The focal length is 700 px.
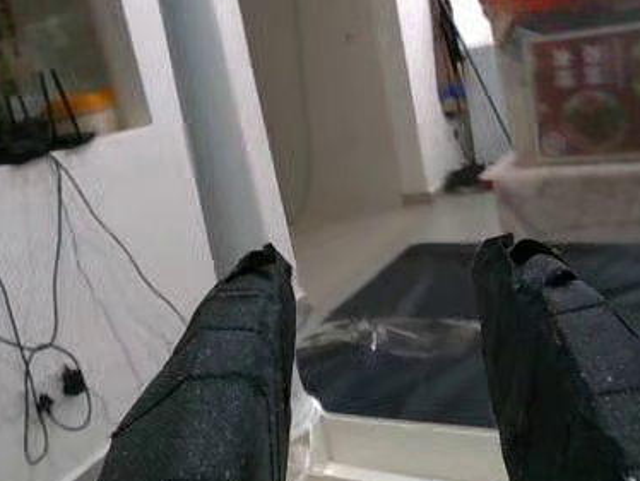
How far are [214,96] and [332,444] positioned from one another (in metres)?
0.212

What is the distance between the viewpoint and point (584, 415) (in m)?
0.066

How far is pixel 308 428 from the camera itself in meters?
0.421

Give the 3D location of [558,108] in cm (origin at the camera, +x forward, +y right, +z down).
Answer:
(106.4, 37.2, -20.5)

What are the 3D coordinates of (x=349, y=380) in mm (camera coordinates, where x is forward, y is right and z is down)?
(552, 23, 110)

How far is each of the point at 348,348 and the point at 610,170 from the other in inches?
24.16

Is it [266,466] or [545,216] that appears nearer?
[266,466]

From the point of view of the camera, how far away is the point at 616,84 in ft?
3.312

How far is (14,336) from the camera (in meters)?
1.573

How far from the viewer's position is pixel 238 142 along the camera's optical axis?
0.404m

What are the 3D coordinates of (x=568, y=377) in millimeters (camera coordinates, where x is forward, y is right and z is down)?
(70, 25, 14)

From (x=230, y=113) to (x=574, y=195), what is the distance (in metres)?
0.782

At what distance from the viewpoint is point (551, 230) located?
1.078 metres

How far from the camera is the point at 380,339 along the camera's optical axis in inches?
24.04

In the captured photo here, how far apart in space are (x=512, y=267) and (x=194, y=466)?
4.9 cm

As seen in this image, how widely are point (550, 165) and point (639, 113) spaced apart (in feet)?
0.498

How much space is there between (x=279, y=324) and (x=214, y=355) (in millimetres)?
12

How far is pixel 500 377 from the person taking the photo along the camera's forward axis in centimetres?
9.3

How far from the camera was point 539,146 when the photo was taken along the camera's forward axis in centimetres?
110.1
